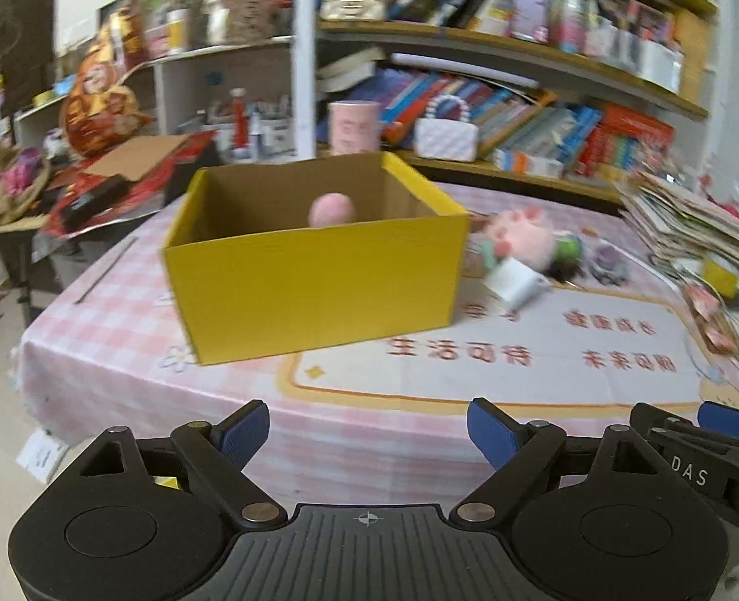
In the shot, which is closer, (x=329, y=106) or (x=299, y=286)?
(x=299, y=286)

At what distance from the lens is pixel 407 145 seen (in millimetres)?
758

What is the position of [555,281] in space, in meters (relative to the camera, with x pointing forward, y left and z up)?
(0.434, -0.240, 0.026)

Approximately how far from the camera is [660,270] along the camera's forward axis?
0.487 meters

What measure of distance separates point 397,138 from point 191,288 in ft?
2.079

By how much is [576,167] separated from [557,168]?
3.40 inches

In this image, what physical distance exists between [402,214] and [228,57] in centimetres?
89.4

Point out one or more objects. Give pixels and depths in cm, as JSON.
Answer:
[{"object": "pink plush ball", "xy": [333, 211], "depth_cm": 38.1}, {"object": "yellow cardboard box", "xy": [313, 290], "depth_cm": 28.3}, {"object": "pink pig plush", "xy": [520, 239], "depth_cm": 40.6}, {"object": "small white box", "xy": [514, 281], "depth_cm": 36.6}]

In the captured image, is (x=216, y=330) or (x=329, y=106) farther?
(x=329, y=106)

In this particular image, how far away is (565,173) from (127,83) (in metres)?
1.109

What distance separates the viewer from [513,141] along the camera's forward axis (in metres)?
0.723

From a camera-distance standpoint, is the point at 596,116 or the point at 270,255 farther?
the point at 596,116

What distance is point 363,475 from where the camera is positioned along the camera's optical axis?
0.286m

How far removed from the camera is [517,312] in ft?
1.237

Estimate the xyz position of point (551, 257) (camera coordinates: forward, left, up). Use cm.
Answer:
(41.1, -22.3, 5.4)

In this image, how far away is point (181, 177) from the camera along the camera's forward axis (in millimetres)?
656

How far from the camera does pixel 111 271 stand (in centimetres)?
42.1

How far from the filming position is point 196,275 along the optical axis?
24.8 cm
